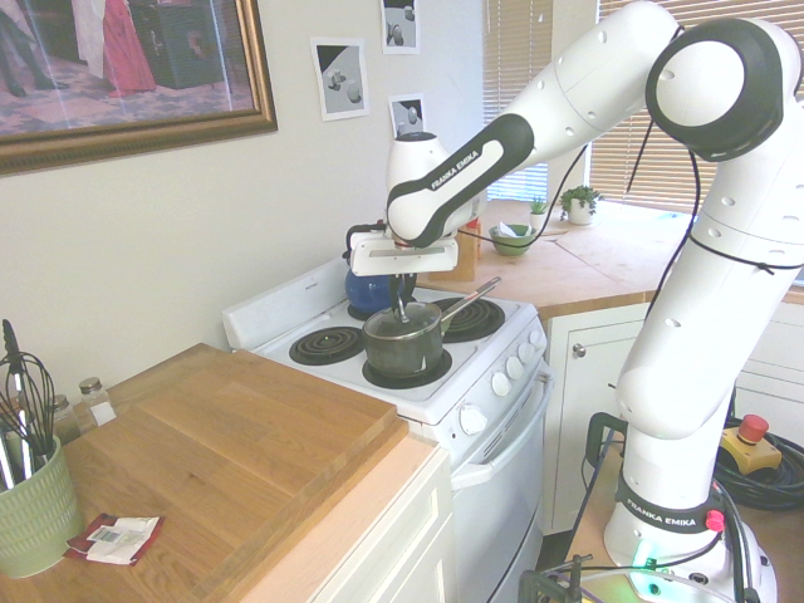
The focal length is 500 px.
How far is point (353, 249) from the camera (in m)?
0.892
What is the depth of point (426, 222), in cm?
70.8
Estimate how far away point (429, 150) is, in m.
0.784
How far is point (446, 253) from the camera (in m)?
0.930
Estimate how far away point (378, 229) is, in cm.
88.5
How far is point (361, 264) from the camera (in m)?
0.903
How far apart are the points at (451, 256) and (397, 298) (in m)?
0.132
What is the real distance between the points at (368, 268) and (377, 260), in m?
0.021
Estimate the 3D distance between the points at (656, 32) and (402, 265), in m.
0.527
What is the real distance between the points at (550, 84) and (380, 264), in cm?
42.9
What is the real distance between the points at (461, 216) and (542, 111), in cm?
20.1
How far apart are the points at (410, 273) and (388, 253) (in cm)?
6.6
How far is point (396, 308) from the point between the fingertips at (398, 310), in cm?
2.0
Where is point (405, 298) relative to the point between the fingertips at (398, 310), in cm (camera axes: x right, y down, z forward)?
1.2, -2.5, -2.9
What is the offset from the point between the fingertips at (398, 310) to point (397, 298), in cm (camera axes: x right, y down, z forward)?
-0.2, -2.5, -3.3
